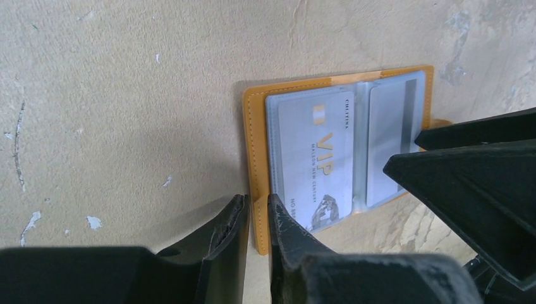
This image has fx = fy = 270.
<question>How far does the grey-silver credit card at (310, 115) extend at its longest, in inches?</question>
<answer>Looks like 3.6 in.</answer>
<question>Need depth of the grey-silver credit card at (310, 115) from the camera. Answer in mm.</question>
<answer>The camera is 156 mm from the grey-silver credit card at (310, 115).</answer>
